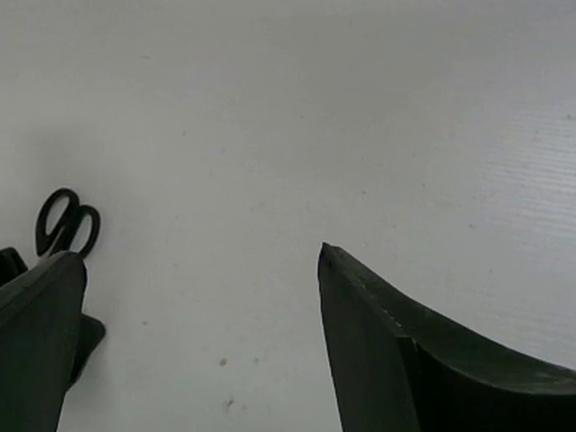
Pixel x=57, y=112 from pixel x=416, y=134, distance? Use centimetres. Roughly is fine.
31 cm

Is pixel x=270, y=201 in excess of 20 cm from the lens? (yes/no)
yes

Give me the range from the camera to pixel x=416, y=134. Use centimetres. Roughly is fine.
38 cm

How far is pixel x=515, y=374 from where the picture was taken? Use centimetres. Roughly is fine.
7 cm

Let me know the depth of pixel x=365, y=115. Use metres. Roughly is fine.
0.40 m

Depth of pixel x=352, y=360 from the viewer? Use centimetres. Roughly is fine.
12 cm

